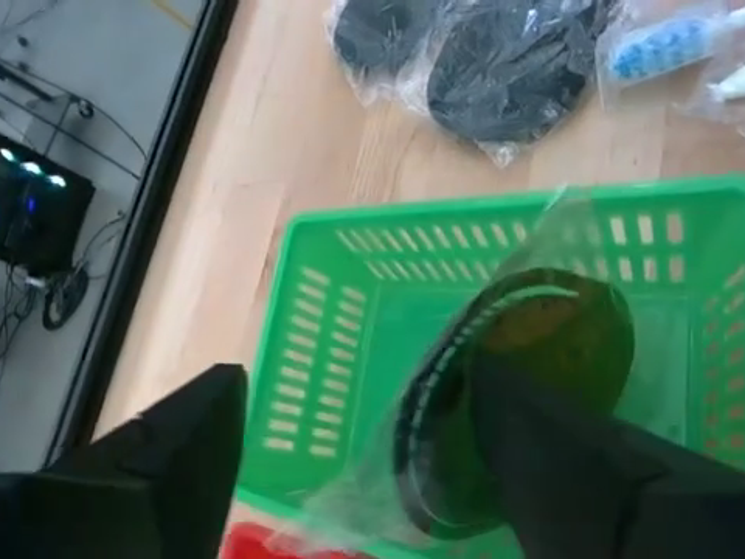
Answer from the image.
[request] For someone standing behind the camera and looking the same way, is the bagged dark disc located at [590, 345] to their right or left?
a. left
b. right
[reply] b. right
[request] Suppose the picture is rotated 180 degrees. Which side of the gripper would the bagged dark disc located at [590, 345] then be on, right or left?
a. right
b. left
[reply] b. left
